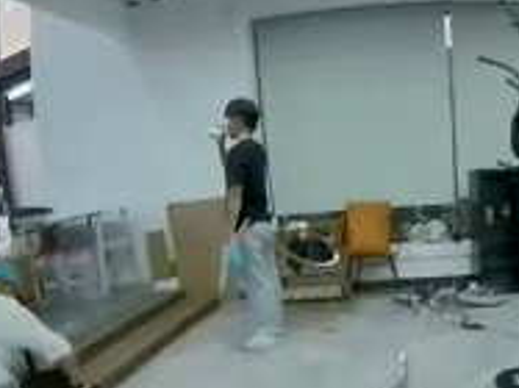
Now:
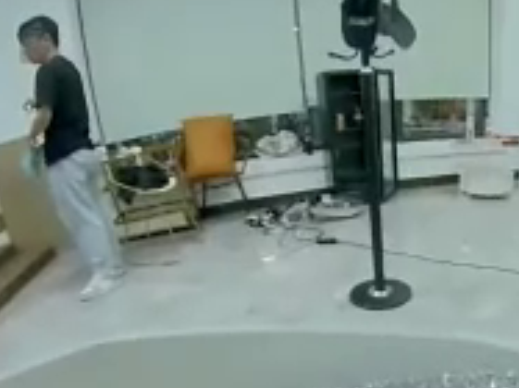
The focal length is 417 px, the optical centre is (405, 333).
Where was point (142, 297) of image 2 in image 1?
[299, 357]
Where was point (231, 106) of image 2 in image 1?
[389, 194]
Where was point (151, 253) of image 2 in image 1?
[310, 317]
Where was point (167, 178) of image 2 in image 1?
[332, 253]
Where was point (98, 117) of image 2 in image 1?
[271, 192]
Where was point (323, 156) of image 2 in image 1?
[470, 245]
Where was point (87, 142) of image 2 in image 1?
[265, 215]
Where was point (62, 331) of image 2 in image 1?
[225, 375]
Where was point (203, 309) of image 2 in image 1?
[358, 375]
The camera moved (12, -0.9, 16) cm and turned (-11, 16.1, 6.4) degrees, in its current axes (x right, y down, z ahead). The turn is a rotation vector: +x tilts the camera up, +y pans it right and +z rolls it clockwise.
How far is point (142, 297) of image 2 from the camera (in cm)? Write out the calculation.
Match in image 1: (299, 357)
Lens distortion: too large to triangulate
Estimated depth ≈ 207.8 cm
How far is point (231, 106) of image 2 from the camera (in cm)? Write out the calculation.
Match in image 1: (389, 194)
Lens distortion: too large to triangulate
Estimated depth ≈ 304.6 cm
